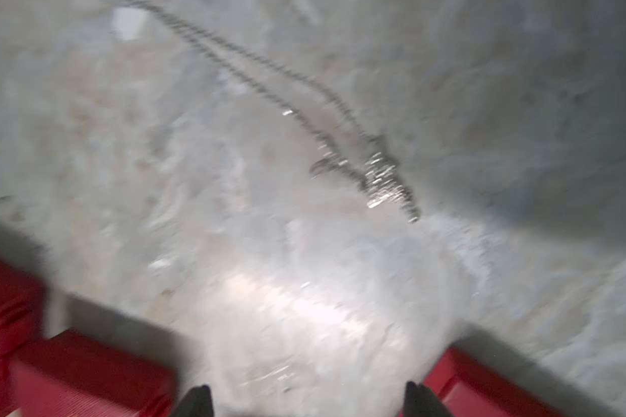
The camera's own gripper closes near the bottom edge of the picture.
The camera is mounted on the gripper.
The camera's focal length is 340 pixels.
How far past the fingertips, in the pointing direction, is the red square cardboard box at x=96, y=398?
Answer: about 2.0in
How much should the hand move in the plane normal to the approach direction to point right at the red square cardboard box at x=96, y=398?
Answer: left: 4.1in, down: 2.6in
